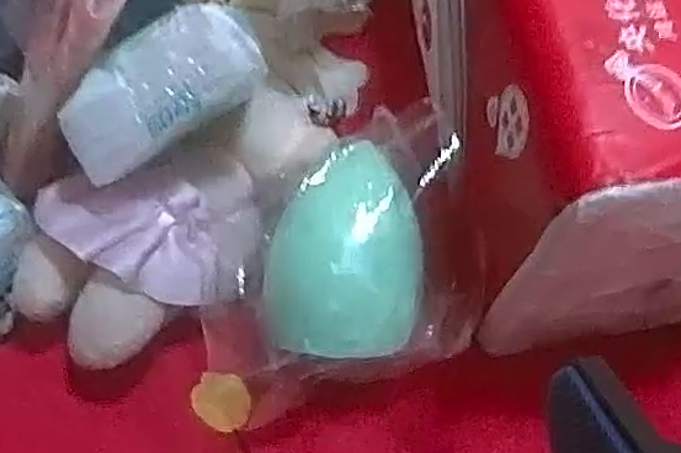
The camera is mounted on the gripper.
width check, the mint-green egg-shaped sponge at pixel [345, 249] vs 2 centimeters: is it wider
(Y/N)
Y.
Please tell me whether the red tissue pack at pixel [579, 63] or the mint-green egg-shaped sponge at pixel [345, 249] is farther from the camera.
mint-green egg-shaped sponge
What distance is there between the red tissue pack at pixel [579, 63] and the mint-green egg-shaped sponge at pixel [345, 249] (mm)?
71
